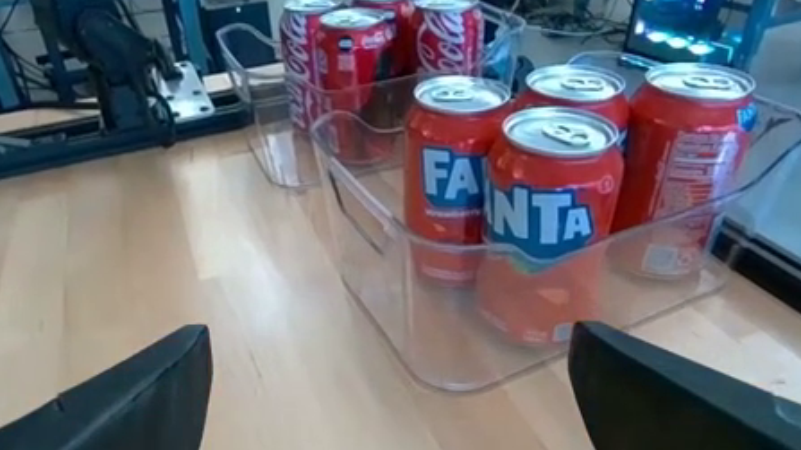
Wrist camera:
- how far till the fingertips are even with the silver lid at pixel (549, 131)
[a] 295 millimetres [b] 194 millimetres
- [b] 194 millimetres
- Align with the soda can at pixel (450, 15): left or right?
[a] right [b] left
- [a] right
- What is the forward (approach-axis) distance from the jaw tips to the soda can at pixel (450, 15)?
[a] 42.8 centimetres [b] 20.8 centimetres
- [a] 42.8 centimetres
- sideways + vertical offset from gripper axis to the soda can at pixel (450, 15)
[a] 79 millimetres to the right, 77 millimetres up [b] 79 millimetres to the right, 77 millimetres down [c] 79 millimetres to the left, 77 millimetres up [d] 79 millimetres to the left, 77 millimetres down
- [a] 79 millimetres to the right, 77 millimetres up
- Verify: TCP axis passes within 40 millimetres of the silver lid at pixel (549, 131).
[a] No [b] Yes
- [a] No
